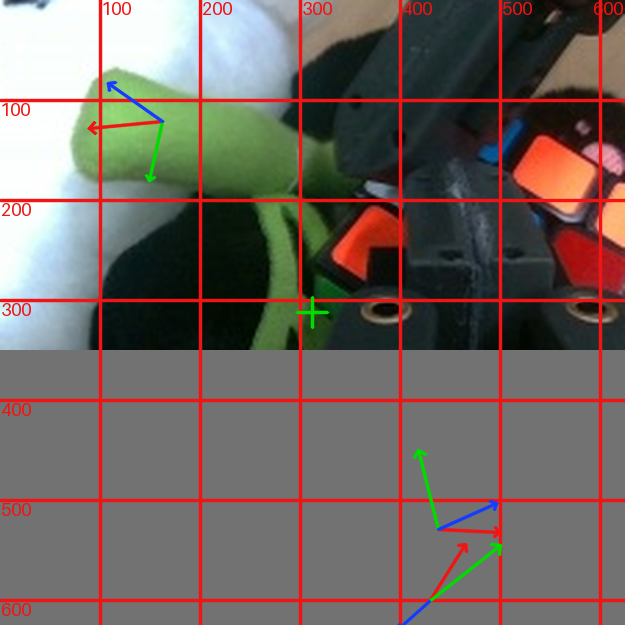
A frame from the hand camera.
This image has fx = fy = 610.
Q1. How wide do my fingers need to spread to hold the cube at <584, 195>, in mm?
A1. 15 mm

